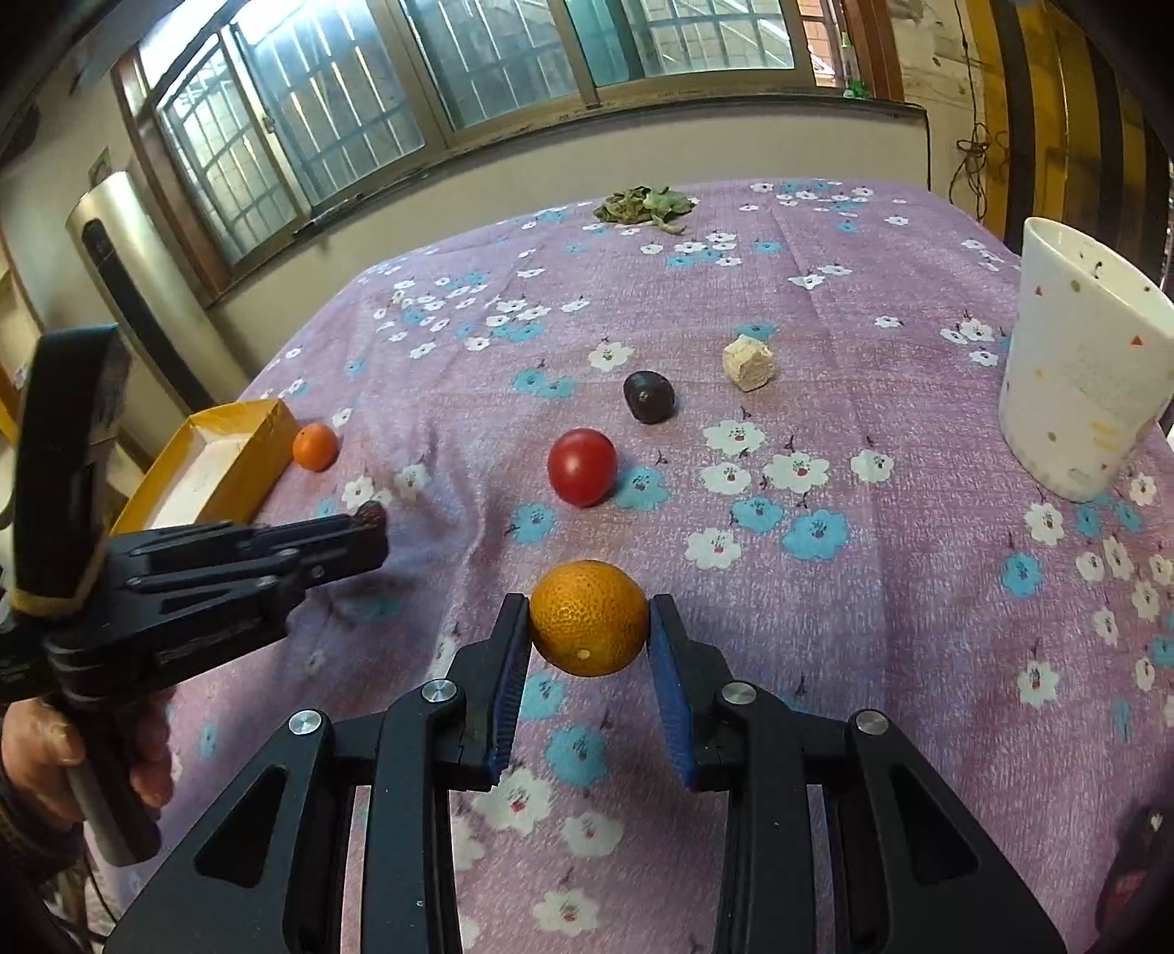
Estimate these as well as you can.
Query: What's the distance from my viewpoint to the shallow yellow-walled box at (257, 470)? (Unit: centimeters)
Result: 27.7 cm, roughly.
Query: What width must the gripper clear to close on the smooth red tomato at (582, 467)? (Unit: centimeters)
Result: Around 2.9 cm, I'd say.
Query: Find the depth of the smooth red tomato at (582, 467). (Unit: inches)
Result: Somewhere near 7.1 in.
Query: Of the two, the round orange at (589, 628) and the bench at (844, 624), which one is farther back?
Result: The bench is the farther one.
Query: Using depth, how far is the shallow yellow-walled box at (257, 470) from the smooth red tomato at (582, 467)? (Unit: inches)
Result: Close to 10.4 in.
